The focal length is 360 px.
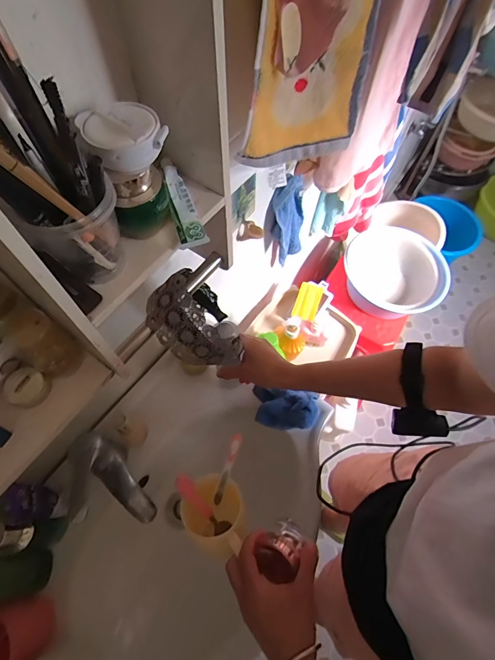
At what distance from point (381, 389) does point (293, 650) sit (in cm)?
31.2

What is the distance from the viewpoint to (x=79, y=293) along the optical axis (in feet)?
1.010

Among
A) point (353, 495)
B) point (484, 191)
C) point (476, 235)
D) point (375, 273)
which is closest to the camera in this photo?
point (353, 495)

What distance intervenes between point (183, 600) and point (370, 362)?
483 millimetres

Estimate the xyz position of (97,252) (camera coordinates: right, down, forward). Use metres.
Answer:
(-0.117, -0.060, 0.279)

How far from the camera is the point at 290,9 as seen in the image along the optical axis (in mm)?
335

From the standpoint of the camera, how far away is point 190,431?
2.301ft

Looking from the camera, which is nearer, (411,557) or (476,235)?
(411,557)

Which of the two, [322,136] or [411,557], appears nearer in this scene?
[411,557]

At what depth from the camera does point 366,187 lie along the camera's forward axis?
3.602ft

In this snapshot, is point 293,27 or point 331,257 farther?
point 331,257

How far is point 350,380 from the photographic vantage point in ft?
1.687

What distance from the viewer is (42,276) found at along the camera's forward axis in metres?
0.231

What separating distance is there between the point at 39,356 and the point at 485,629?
437mm

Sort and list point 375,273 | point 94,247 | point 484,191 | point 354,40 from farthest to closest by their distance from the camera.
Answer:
point 484,191 > point 375,273 > point 354,40 > point 94,247

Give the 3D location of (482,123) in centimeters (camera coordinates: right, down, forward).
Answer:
(99.1, -87.2, 151.9)

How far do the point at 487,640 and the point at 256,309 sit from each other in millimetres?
876

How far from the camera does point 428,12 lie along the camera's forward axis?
1.716 ft

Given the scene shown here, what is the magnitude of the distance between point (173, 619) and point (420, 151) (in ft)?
6.596

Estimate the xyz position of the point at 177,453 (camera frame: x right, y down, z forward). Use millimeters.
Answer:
(-135, 239, 696)

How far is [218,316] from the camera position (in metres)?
0.537

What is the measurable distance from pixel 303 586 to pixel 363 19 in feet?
2.053

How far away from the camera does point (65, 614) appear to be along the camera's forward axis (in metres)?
0.508
